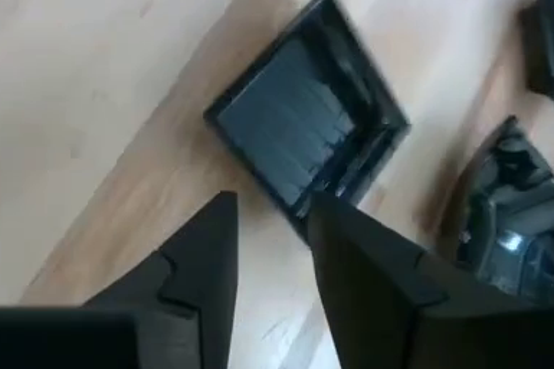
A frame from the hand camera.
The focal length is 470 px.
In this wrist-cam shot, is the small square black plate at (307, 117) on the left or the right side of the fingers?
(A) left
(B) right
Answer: B
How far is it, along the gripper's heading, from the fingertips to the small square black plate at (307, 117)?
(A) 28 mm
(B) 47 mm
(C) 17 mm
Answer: B
